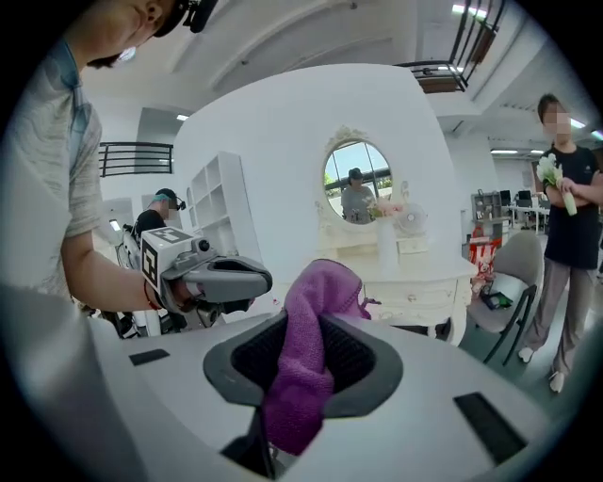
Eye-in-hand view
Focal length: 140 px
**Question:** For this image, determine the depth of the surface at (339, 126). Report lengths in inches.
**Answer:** 31.6

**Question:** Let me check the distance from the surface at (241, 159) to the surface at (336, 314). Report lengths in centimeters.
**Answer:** 165.6

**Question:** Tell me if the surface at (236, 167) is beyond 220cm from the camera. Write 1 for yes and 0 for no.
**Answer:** 0

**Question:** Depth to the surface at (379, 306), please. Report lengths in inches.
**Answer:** 22.9

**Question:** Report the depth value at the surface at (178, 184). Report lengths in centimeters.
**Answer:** 223.6

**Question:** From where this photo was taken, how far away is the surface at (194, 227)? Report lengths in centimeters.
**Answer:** 160.5

